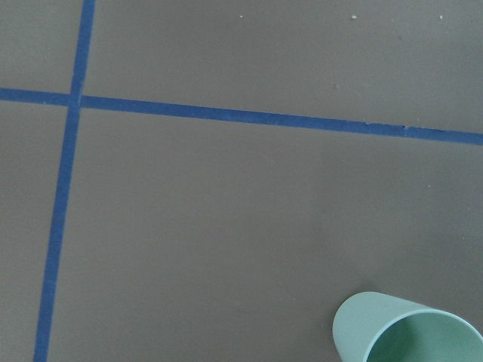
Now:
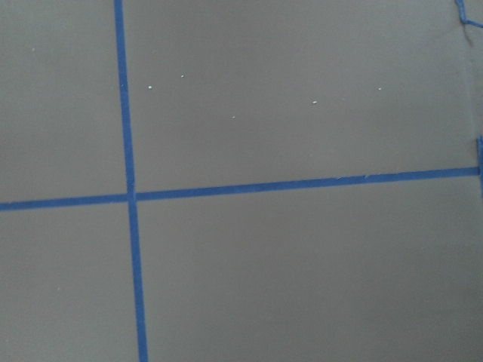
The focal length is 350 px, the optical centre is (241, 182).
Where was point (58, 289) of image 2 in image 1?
out of view
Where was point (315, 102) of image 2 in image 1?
[354, 17]
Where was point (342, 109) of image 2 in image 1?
[388, 34]
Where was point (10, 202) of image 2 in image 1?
out of view
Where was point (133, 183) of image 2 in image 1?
[82, 83]
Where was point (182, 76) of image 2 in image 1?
out of view
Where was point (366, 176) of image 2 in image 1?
[408, 128]
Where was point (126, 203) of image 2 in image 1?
[65, 107]
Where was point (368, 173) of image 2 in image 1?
[411, 125]
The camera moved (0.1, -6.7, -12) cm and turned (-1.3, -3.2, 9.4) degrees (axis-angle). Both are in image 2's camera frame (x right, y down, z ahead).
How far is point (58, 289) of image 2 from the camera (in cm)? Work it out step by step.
Same point in image 1: out of view, so can't triangulate
Depth ~ 39.6 cm
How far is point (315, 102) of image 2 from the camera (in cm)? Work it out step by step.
Same point in image 1: (354, 17)
Lens distortion: small
With the camera's turn undone = (354, 17) rotated by (1.3, 3.2, -9.4) degrees = (347, -14)
Parallax in y = -14 - 102 = -116 px
Pixels from centre = -14 - 182 = -196 px
Depth = (focal length * move down - pixels from centre * move ahead) / parallax = (350 * (-6.7) - (-196) * (-12)) / (-116) = (-2345 - 2352) / (-116) = -4697 / (-116) = 40.5 cm
